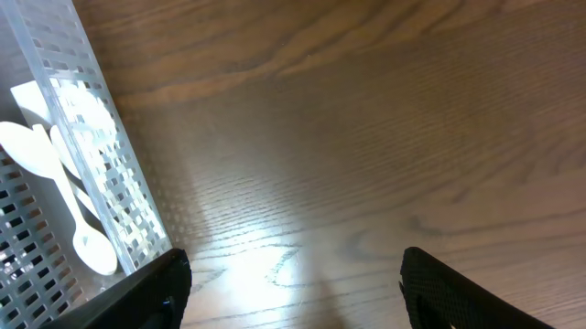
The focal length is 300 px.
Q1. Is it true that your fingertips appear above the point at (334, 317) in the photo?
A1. Yes.

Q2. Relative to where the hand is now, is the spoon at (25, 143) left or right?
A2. Left.

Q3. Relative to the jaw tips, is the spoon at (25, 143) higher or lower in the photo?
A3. Higher.

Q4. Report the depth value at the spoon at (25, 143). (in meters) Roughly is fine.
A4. Around 0.27 meters.

